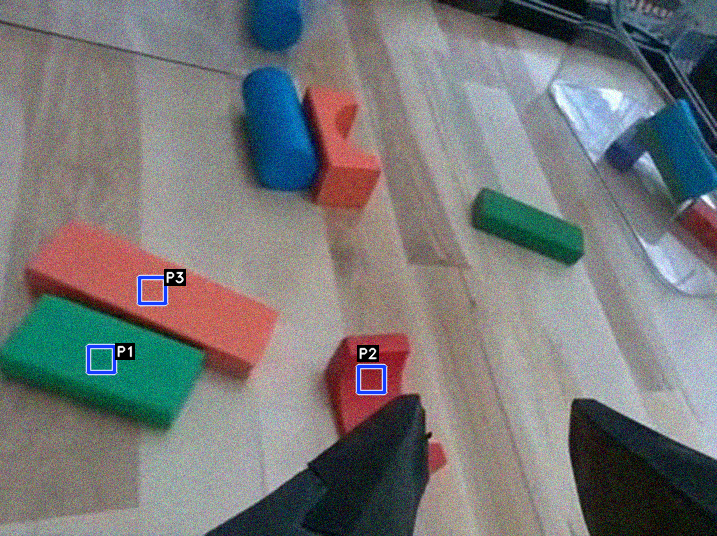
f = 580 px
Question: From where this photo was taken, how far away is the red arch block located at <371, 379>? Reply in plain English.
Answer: Relative to the camera, the red arch block located at <371, 379> sits at a depth of 24.6 cm.

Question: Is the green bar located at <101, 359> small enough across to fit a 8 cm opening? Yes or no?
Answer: yes

